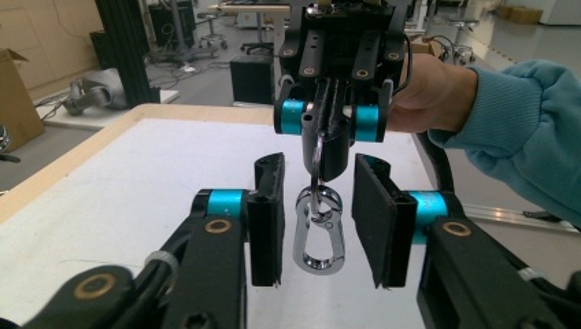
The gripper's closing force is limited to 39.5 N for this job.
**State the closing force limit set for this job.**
The closing force limit is 39.5 N.

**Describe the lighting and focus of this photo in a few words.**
Evenly lit indoors, mostly sharp focus.

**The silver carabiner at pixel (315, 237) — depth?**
32.0 cm.

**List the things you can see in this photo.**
Two black and teal grippers, a silver carabiner with a ring, a white tabletop with a wooden edge, a hand in a teal sleeve, cardboard boxes, stools and cables.

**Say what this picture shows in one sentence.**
A black gripper with teal accents holds a metal clip by its ring between the open jaws of another gripper, above a white table, while a person's hand reaches in from the right.

